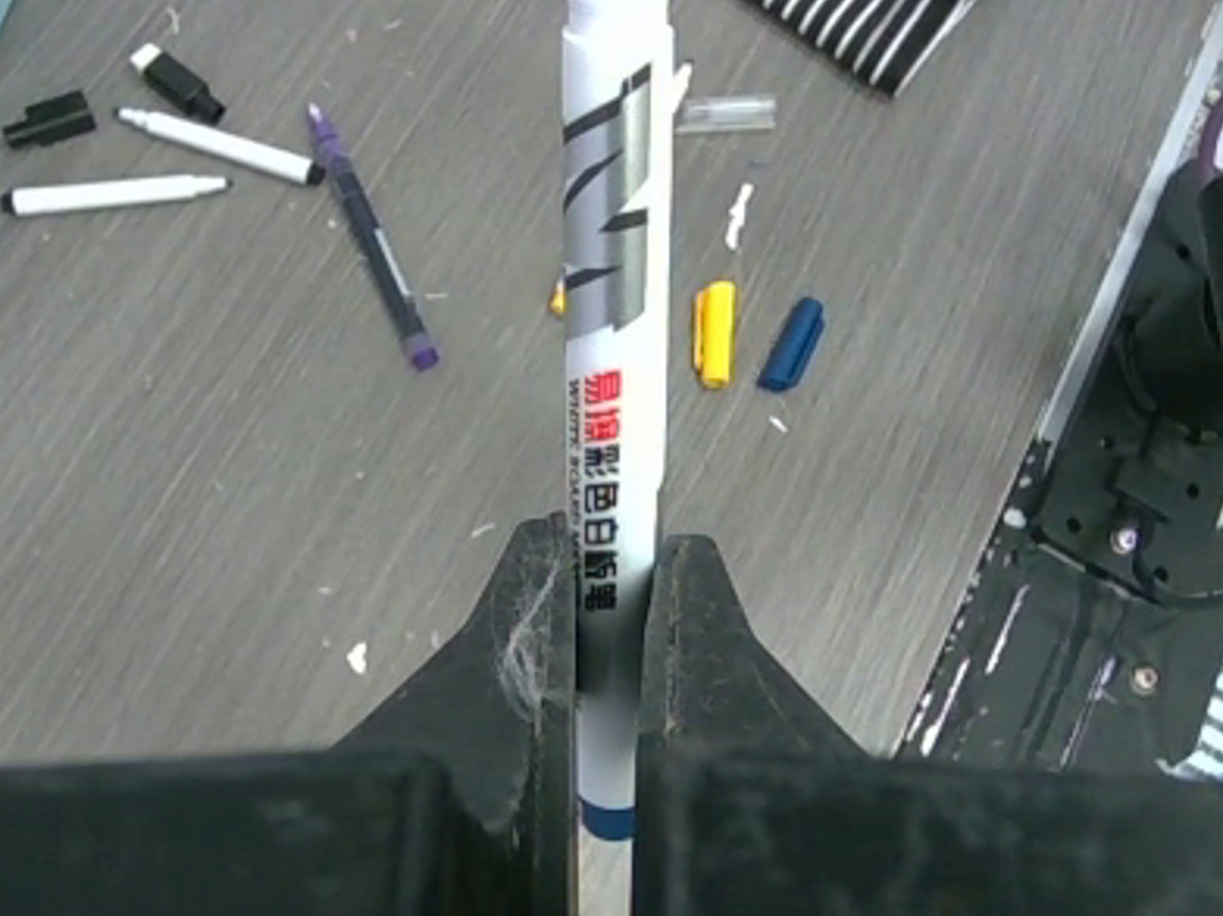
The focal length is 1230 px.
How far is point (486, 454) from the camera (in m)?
0.468
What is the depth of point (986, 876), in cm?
3.6
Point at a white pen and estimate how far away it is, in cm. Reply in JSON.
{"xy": [229, 148], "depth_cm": 48.1}
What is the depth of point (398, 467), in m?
0.461
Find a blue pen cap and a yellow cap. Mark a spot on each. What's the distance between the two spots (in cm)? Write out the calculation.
Blue pen cap: at (799, 336), depth ~ 49.2 cm
Yellow cap: at (717, 304), depth ~ 49.0 cm
Offset across the image ~ 3.5 cm
Depth offset = 49.2 - 49.0 = 0.2 cm
Total distance = sqrt(offset across the image**2 + depth offset**2) = sqrt(3.5**2 + 0.2**2) = 3.5 cm
